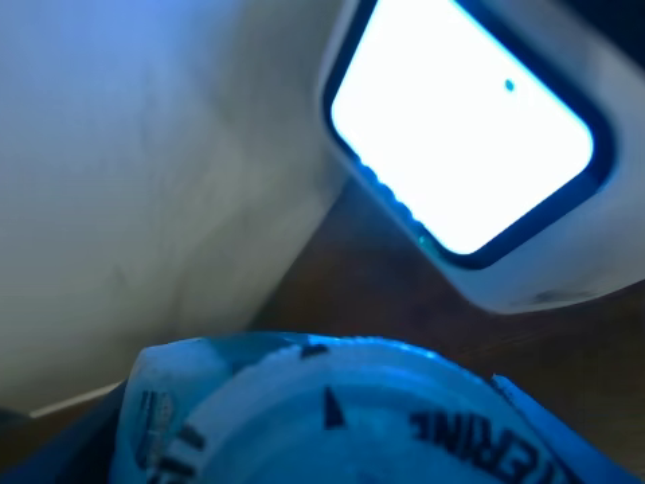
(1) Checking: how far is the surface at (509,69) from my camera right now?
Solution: 11.3 cm
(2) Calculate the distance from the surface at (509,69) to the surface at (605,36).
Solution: 2.1 cm
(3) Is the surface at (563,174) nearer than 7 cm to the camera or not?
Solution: No
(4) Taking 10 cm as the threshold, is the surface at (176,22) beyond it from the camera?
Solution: Yes
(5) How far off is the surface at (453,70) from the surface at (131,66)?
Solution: 12.7 cm
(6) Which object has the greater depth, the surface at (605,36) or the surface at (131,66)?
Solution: The surface at (131,66)
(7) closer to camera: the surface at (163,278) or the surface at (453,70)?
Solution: The surface at (453,70)
